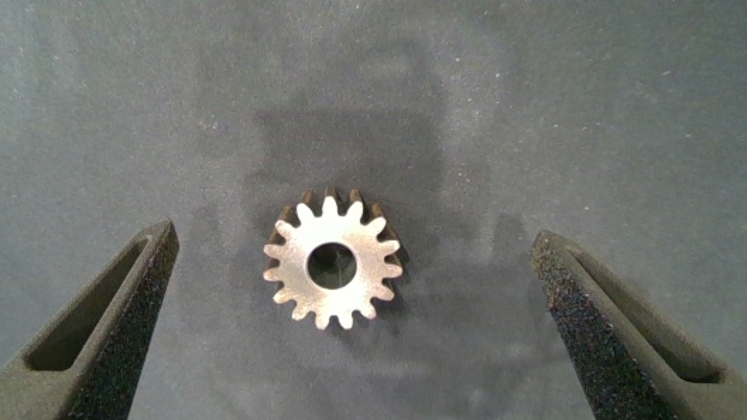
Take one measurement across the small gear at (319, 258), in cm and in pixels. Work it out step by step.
Real size ~ 3.9 cm
Endpoints: (271, 258), (397, 258)
Apparent size = 397 - 271 = 126 px
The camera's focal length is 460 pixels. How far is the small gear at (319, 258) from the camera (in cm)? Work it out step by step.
Depth = focal length * real size / apparent size = 460 * 3.9 / 126 = 14.2 cm
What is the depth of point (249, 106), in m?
0.150
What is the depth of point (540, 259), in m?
0.124
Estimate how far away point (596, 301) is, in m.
0.095
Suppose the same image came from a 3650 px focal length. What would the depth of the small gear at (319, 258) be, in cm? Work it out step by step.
Depth = focal length * real size / apparent size = 3650 * 3.9 / 126 = 113.0 cm
